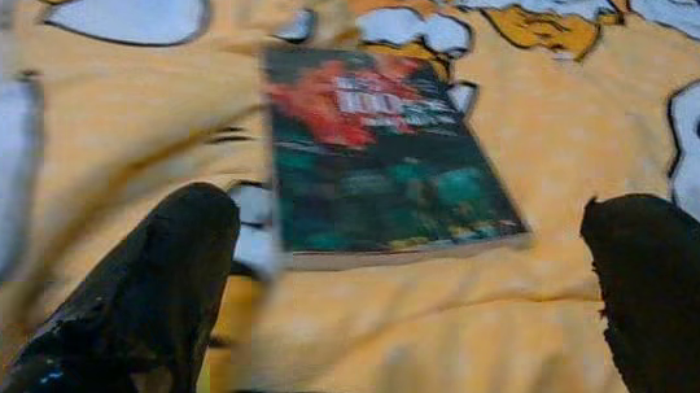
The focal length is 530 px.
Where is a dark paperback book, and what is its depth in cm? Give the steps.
Position in the image: (377, 153)
Edge pixels: (271, 160), (482, 149)
Apparent size = sqrt((482 - 271)^2 + (160 - 149)^2) = 211 px
Actual size ≈ 13.0 cm
Depth = focal length * actual size / apparent size = 530 * 13.0 / 211 = 32.7 cm
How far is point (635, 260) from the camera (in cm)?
8.4
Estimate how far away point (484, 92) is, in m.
0.384
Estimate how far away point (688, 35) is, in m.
0.483
